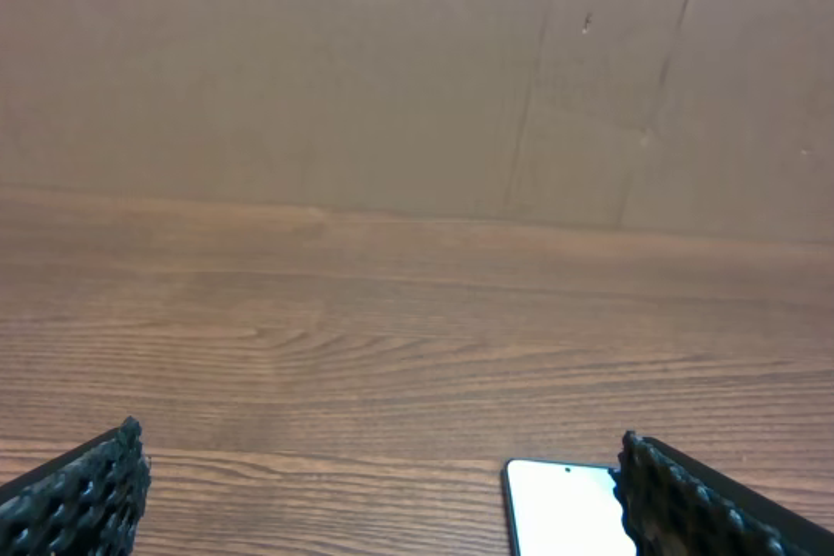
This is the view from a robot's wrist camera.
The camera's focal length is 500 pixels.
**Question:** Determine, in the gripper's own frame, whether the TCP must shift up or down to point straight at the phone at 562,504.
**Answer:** down

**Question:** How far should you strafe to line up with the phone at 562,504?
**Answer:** right: 9.9 centimetres

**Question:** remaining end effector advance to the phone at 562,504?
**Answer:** 12.5 centimetres

